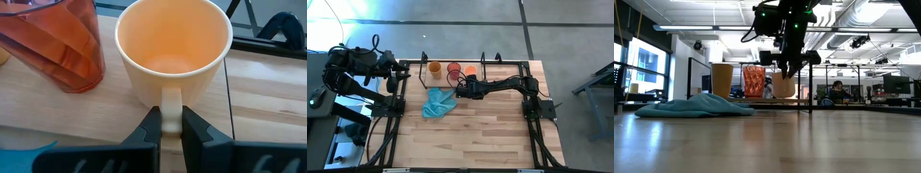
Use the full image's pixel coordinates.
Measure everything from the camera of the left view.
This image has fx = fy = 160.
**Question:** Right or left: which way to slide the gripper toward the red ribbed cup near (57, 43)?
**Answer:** left

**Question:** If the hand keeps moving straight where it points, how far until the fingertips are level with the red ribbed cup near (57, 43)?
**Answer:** 1.0 inches

